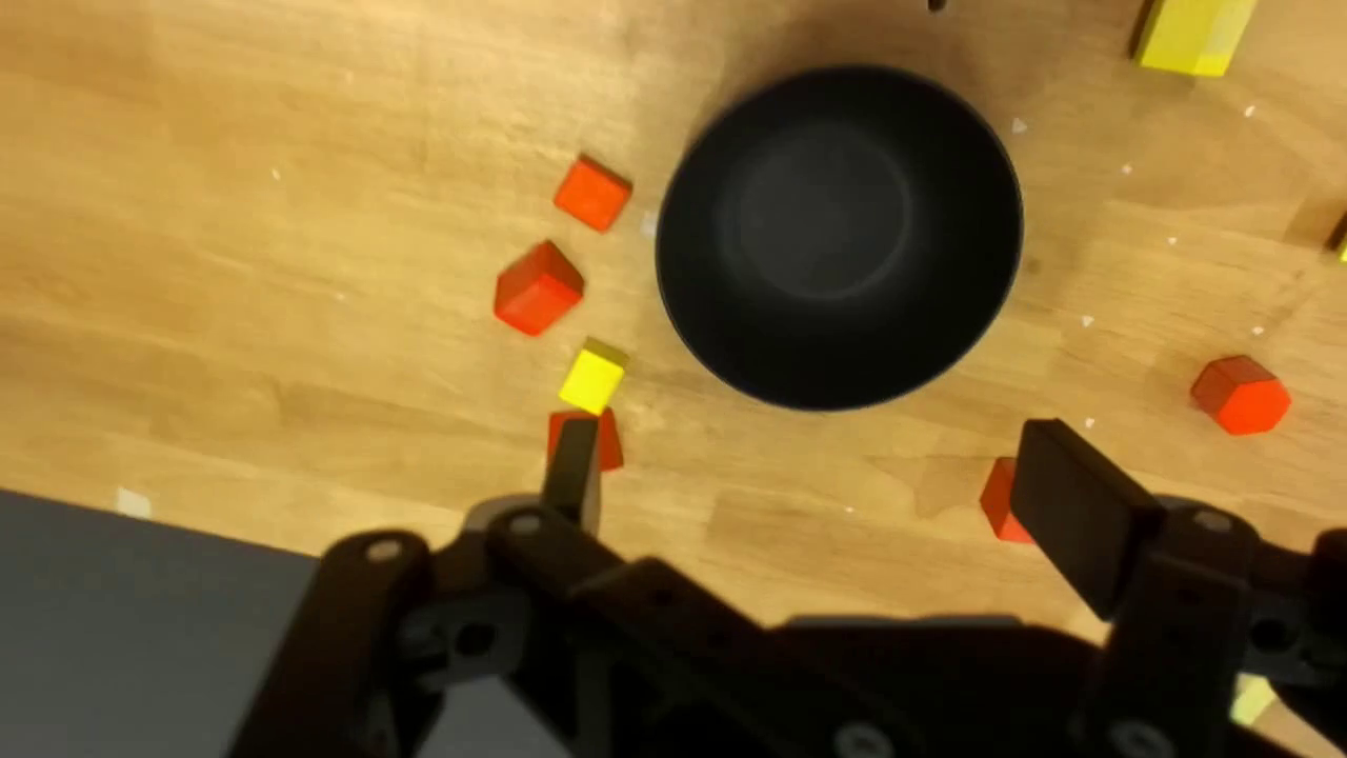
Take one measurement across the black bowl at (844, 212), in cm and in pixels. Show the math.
True span ≈ 17.0 cm
Edges: (673, 322), (1006, 156)
Span in pixels = sqrt((1006 - 673)^2 + (322 - 156)^2) = 372 px
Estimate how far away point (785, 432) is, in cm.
48.6
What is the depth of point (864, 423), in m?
0.480
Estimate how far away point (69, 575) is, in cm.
90.0
